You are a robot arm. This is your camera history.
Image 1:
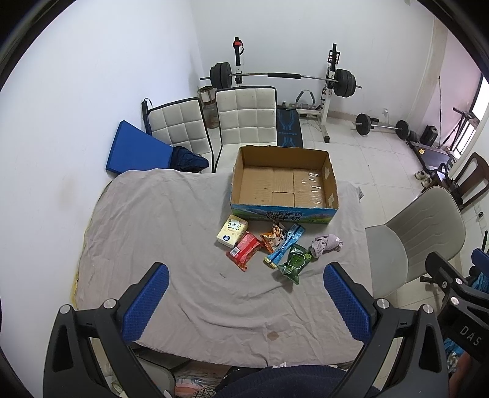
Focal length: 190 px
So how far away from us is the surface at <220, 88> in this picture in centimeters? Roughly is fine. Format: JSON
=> {"estimate_cm": 167}
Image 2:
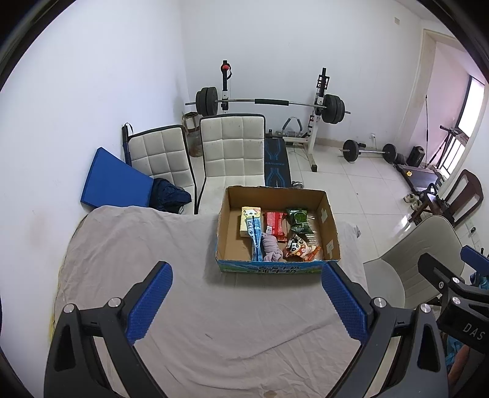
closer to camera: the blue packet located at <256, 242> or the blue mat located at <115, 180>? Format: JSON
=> {"estimate": "blue packet"}
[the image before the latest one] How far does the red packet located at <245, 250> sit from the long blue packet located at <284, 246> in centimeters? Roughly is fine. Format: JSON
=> {"estimate_cm": 13}
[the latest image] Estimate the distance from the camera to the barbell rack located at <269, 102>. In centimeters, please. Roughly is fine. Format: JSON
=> {"estimate_cm": 170}
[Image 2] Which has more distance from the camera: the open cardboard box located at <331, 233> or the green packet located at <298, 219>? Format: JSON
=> {"estimate": "green packet"}
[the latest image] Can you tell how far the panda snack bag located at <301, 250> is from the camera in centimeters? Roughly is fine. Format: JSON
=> {"estimate_cm": 53}
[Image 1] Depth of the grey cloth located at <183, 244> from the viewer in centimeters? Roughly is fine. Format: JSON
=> {"estimate_cm": 60}
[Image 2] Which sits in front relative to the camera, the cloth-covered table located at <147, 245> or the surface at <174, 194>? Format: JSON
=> {"estimate": "cloth-covered table located at <147, 245>"}
